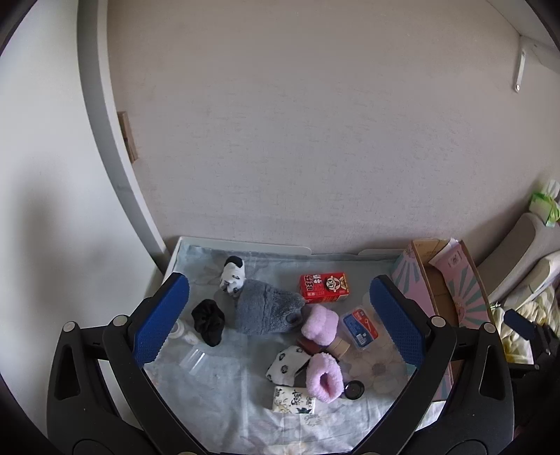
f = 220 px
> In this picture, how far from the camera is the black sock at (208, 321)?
The camera is 322 mm from the black sock at (208, 321).
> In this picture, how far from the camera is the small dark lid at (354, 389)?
The camera is 260 mm from the small dark lid at (354, 389).
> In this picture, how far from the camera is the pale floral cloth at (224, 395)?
The camera is 258 mm from the pale floral cloth at (224, 395).
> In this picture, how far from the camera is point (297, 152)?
The camera is 274 mm from point (297, 152).
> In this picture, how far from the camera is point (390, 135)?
The camera is 244 mm from point (390, 135).
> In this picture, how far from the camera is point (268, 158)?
The camera is 281 mm from point (268, 158).
